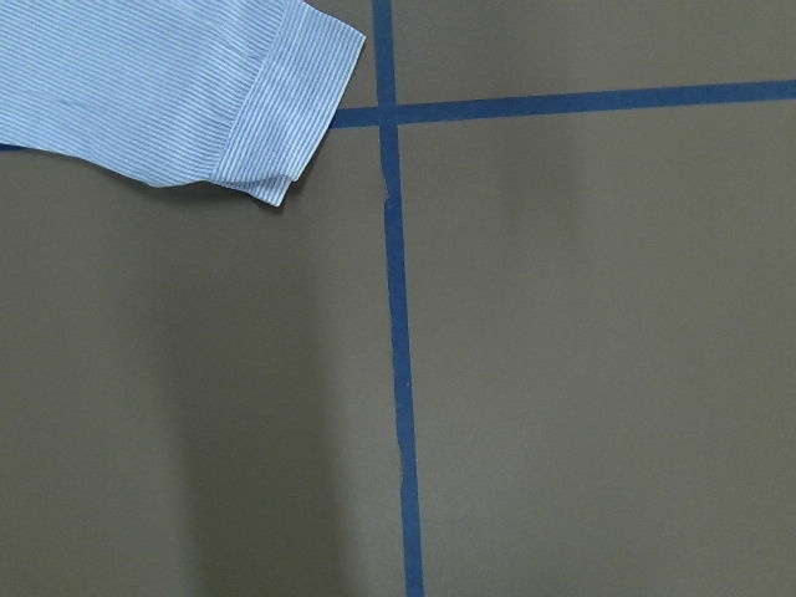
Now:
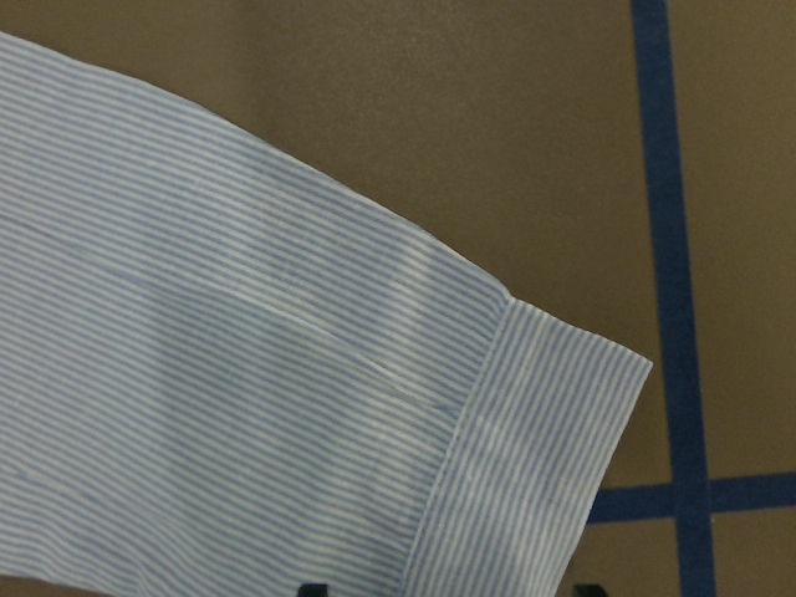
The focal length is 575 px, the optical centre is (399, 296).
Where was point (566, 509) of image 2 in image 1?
[317, 113]
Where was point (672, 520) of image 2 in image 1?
[376, 127]
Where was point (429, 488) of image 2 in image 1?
[244, 96]
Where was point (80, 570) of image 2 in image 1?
[60, 140]
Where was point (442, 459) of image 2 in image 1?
[252, 83]
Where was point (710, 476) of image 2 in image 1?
[398, 104]
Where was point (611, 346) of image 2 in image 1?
[342, 25]
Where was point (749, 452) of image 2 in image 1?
[416, 87]
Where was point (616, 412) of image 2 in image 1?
[346, 62]
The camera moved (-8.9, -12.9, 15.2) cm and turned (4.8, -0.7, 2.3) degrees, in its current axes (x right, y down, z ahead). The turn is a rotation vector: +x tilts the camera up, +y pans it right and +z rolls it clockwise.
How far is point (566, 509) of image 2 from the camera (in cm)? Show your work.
Same point in image 1: (317, 113)
Lens distortion: small
With the camera's turn undone = (317, 113) rotated by (-4.8, 0.7, -2.3) degrees = (320, 168)
Disparity in y = 168 - 509 = -341 px
Pixels from centre = 168 - 296 = -128 px
Depth = (focal length * move down - pixels from centre * move ahead) / disparity = (575 * (-12.9) - (-128) * 15.2) / (-341) = (-7417.5 - (-1945.6)) / (-341) = -5471.9 / (-341) = 16.0 cm
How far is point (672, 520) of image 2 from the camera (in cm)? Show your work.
Same point in image 1: (376, 127)
Lens distortion: small
With the camera's turn undone = (376, 127) rotated by (-4.8, 0.7, -2.3) degrees = (378, 179)
Disparity in y = 179 - 520 = -341 px
Pixels from centre = 179 - 296 = -117 px
Depth = (focal length * move down - pixels from centre * move ahead) / disparity = (575 * (-12.9) - (-117) * 15.2) / (-341) = (-7417.5 - (-1778.4)) / (-341) = -5639.1 / (-341) = 16.5 cm
